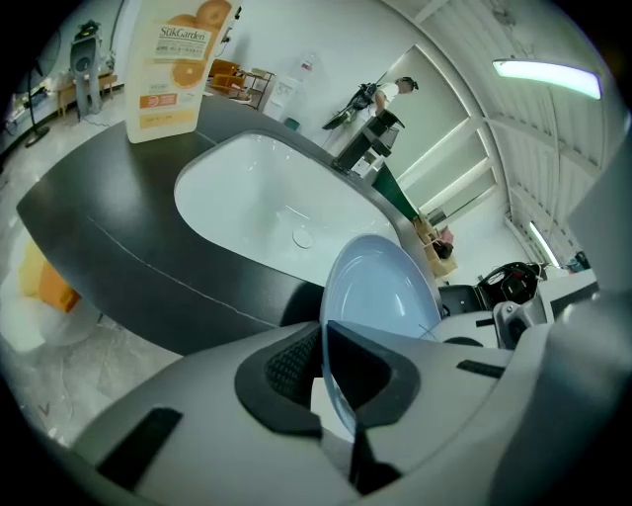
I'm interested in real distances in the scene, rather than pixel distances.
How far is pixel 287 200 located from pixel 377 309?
305mm

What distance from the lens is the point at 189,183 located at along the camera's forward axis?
0.125 meters

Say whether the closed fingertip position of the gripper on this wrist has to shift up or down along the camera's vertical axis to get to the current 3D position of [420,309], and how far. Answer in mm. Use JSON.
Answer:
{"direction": "down", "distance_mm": 38}

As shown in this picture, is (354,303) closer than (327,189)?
Yes

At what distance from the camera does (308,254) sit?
0.359 meters

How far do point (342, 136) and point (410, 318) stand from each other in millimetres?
2261

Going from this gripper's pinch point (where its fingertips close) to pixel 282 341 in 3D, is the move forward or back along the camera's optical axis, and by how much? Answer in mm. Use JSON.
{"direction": "back", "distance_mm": 35}

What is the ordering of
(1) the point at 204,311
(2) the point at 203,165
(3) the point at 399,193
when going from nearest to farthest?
(1) the point at 204,311
(2) the point at 203,165
(3) the point at 399,193

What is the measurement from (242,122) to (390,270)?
0.384 metres

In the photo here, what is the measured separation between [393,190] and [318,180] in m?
2.332

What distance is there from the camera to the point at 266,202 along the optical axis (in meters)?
0.319

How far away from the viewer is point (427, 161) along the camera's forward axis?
2.284m

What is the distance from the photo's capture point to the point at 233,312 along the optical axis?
0.297 feet

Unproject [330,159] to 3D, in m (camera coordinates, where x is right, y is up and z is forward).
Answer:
(0.032, 0.235, 0.353)

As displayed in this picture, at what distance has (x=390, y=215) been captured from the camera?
43.5 centimetres

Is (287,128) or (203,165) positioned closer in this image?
(203,165)

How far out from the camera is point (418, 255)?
0.412 meters

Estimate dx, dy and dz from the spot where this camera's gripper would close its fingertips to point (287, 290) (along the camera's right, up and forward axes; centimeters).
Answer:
(-3.3, 1.9, 1.2)

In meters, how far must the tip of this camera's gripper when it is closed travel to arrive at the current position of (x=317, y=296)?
0.029

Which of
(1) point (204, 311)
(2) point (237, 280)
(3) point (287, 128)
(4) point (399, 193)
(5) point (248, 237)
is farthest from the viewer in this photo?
(4) point (399, 193)

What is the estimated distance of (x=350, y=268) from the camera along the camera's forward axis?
154 mm

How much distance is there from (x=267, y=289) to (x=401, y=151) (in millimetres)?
3290

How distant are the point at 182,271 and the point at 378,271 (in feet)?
0.639

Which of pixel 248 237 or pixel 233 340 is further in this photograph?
pixel 248 237

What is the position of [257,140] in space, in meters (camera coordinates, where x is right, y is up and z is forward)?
(-0.122, 0.220, 0.248)

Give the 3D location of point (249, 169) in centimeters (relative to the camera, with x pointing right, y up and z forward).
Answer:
(-13.3, 15.6, 25.4)

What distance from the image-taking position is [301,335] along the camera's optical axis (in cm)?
8.5
